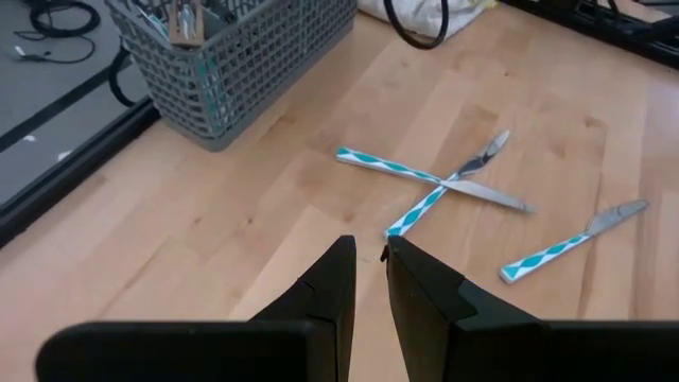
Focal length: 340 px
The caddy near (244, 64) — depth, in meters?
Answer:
Around 0.341 m.
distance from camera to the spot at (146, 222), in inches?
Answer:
Around 13.1 in.
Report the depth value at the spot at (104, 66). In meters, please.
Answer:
Around 1.522 m.
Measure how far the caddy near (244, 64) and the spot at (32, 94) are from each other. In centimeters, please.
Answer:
Around 162.0 cm.
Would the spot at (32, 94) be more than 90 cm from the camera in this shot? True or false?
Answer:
True.
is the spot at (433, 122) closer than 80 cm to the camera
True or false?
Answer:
True.
